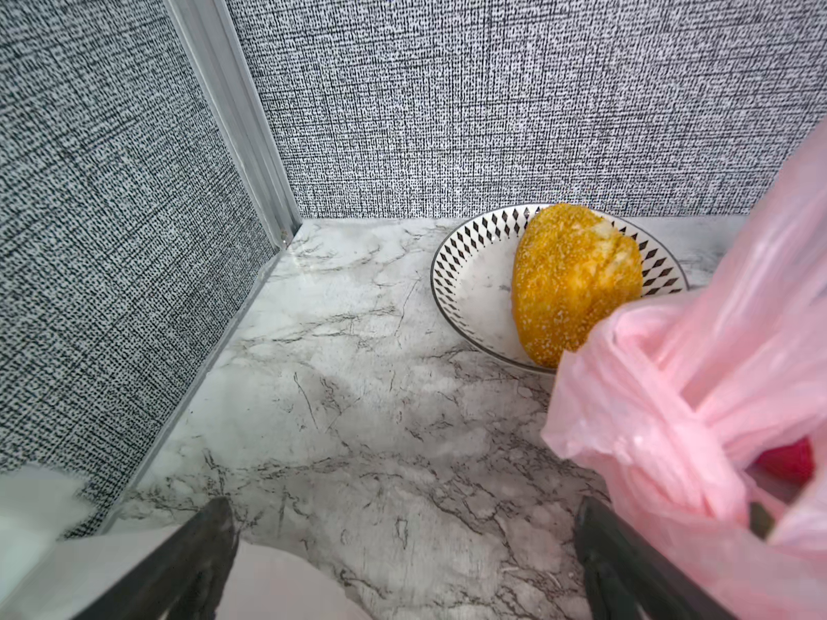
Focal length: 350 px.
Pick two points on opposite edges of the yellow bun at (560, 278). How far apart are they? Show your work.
Real size ≈ 10.6 cm
Edge pixels: (513, 318), (618, 229)
Size in the image = √((618 − 513)² + (318 − 229)²) = 138 px
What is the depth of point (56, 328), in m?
0.264
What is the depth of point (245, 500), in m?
0.236
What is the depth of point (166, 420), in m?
0.346
